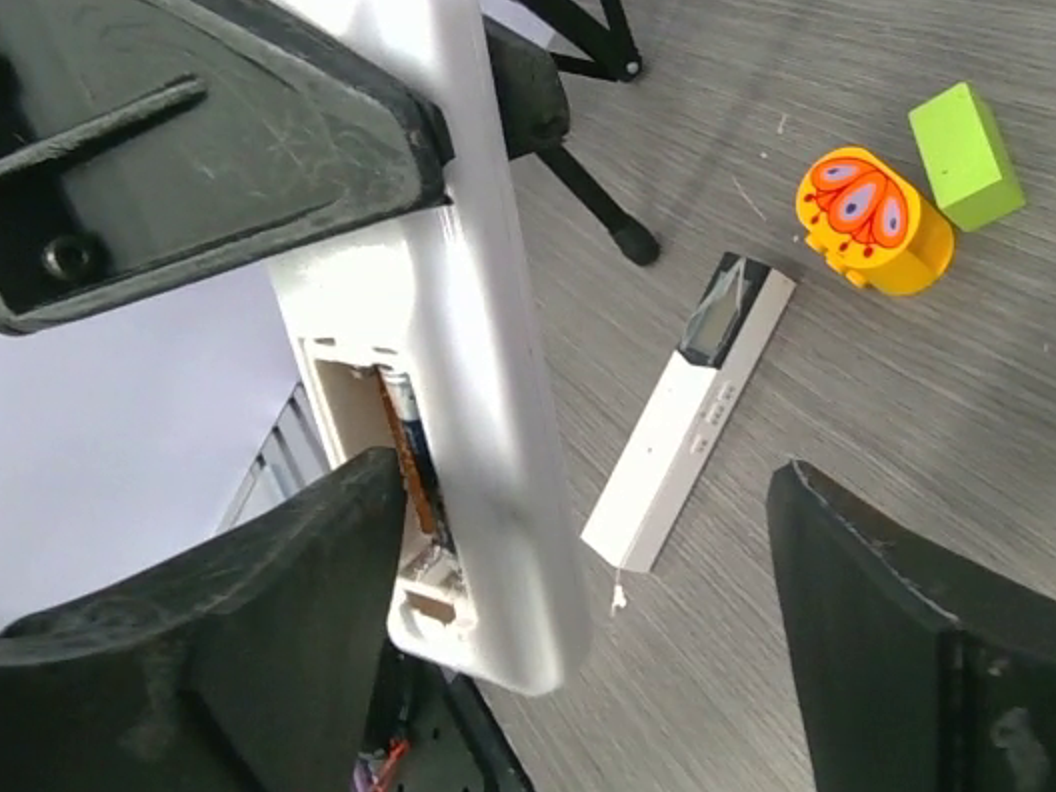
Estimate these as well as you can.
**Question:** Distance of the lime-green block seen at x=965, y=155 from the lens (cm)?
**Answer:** Maybe 32.6 centimetres.

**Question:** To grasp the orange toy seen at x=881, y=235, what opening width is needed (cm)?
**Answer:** It measures about 4.3 centimetres.

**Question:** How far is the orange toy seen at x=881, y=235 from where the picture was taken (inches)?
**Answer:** The depth is 13.1 inches.

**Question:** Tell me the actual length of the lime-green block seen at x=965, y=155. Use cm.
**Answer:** 5.4 centimetres end to end.

